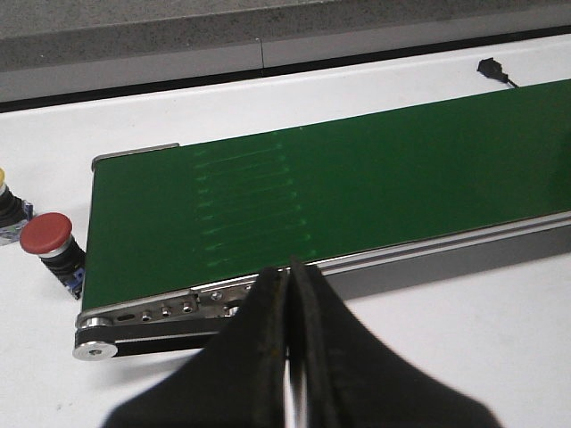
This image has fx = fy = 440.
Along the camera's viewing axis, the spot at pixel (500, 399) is 321 mm out.
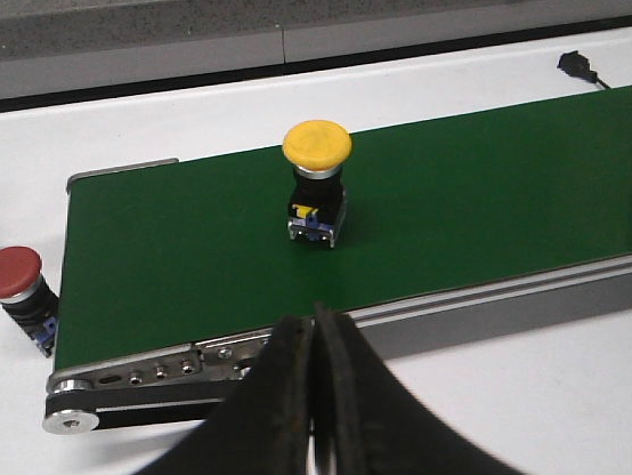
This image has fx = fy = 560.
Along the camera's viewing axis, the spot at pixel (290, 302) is 327 mm out.
